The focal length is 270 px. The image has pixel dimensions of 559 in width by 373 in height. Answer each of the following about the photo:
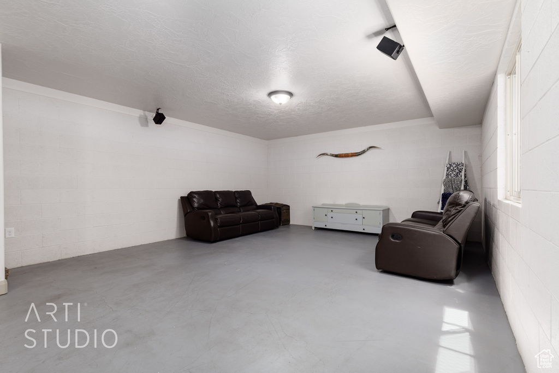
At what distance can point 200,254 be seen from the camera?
413 centimetres

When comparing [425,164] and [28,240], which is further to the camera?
[425,164]

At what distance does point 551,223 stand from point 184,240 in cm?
515

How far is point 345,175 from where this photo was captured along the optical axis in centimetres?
653

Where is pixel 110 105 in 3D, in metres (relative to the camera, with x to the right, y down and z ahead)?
(-2.83, -1.36, 4.48)

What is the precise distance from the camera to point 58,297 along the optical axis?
8.27ft

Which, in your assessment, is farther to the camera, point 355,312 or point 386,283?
point 386,283

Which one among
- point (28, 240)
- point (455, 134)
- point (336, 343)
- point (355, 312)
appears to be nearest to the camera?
point (336, 343)

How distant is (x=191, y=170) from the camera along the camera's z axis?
5844 mm

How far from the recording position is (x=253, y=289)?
2686 millimetres

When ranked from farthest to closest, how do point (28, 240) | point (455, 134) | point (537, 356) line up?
1. point (455, 134)
2. point (28, 240)
3. point (537, 356)

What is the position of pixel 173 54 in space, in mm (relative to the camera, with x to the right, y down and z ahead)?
(-1109, -1377, 2793)

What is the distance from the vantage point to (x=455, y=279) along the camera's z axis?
3.02 meters

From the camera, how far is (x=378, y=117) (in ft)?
17.5

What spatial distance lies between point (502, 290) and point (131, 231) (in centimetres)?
519

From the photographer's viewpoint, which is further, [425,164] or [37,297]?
[425,164]

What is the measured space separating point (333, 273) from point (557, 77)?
8.60ft

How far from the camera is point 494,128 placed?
115 inches

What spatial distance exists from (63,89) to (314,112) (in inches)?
156

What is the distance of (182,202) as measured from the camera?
17.7 ft

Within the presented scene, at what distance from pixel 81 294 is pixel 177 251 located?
173cm

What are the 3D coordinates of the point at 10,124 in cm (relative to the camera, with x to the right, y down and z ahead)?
(-353, -81, 351)

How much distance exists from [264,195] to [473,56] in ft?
19.5
